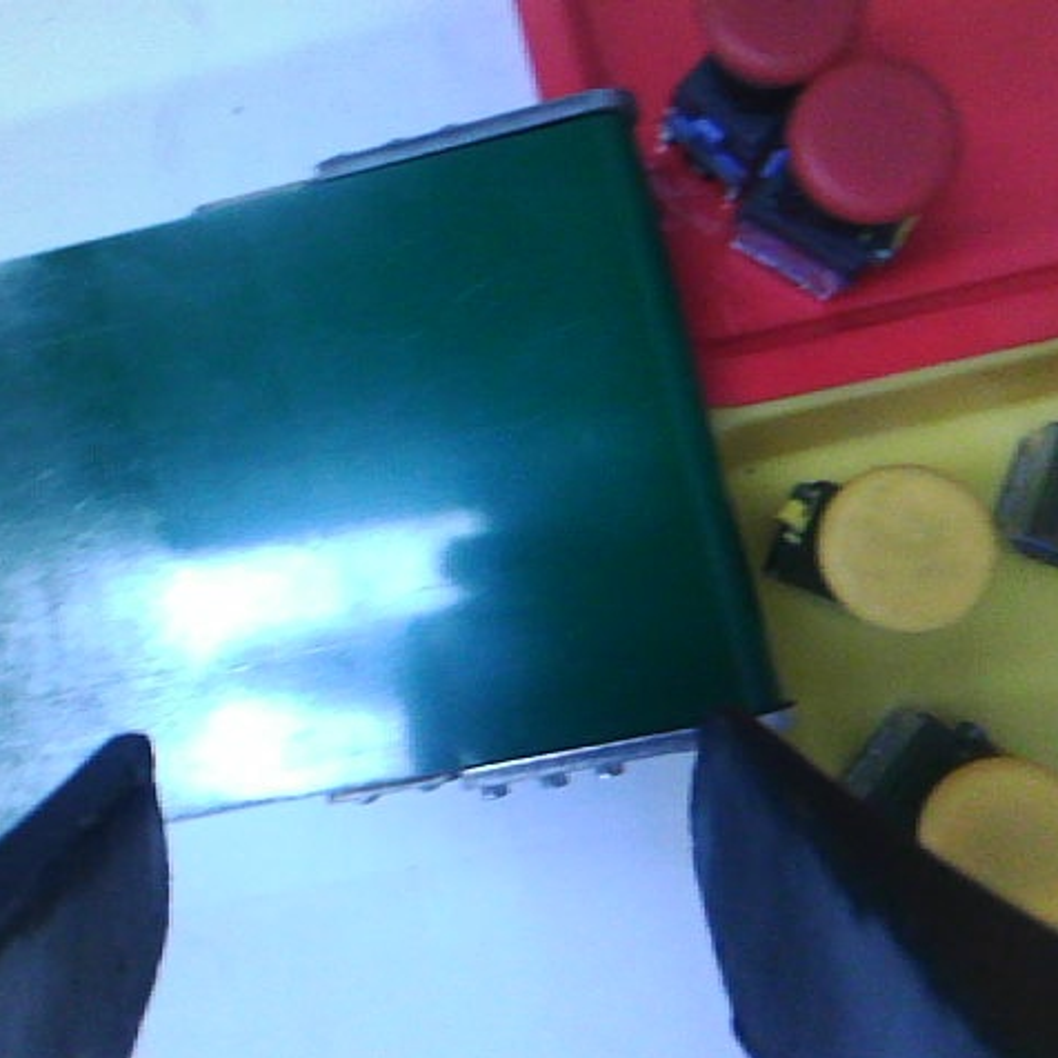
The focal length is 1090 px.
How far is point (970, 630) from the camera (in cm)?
31.7
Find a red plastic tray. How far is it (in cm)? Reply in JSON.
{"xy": [1023, 254], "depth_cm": 31.9}
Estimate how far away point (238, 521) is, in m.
0.27
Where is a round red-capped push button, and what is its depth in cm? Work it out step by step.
Location: (874, 132)
Edge pixels: (814, 81), (930, 197)
Size in pixels = √((930 − 814)² + (197 − 81)²) = 164 px
Physical size ≈ 3.7 cm
Distance from the camera = focal length × physical size ÷ size in pixels = 1090 × 3.7 ÷ 164 = 24.6 cm
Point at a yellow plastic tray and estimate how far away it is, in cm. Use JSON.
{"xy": [1036, 665], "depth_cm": 31.5}
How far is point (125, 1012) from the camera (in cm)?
10.0
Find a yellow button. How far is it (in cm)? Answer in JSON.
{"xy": [1003, 816], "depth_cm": 24.0}
